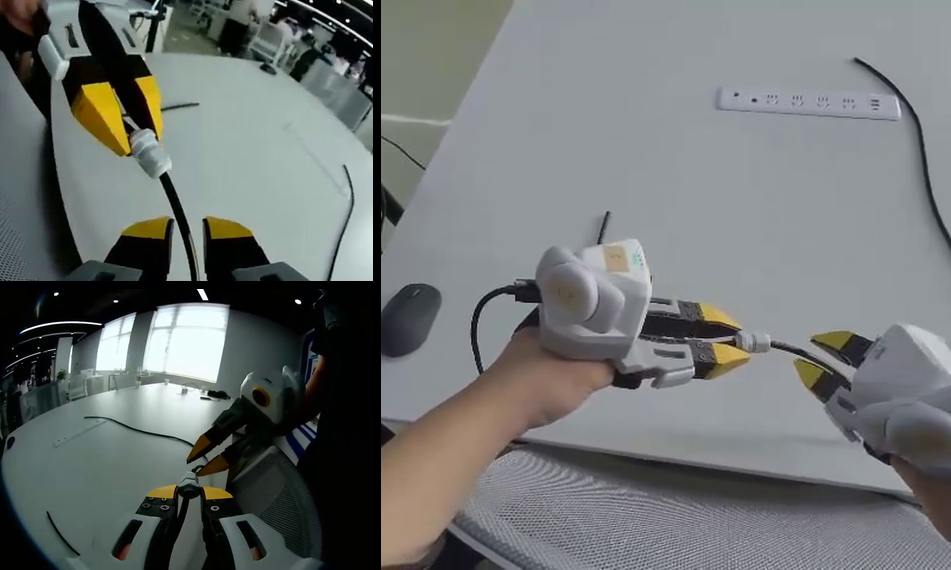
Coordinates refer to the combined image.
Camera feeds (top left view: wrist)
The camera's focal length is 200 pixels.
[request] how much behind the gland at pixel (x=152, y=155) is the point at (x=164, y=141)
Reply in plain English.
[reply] I'd say 9.6 in.
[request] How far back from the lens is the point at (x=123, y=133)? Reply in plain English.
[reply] 4.3 in, roughly.
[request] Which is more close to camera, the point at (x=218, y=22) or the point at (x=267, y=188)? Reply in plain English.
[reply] It looks like the point at (x=267, y=188) is nearer.
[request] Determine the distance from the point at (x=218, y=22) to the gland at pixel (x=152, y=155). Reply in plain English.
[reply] 171.3 in or so.
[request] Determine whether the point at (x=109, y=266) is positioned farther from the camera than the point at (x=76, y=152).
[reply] No
